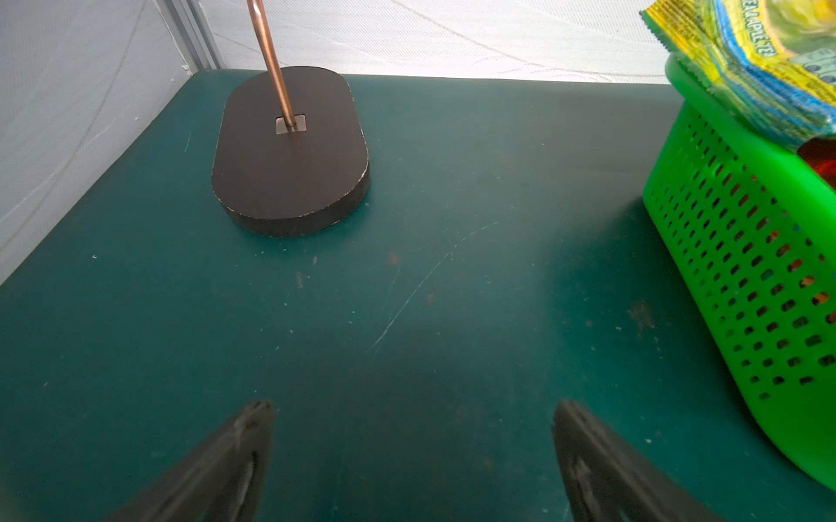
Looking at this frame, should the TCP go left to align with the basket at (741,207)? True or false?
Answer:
False.
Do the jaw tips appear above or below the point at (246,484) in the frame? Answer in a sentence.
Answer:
In the frame, the jaw tips are above the point at (246,484).
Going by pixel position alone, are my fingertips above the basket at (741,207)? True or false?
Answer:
False.
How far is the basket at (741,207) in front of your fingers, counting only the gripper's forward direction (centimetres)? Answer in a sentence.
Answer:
In the pointing direction, the distance still to close between the jaws and the basket at (741,207) is 7.8 centimetres.
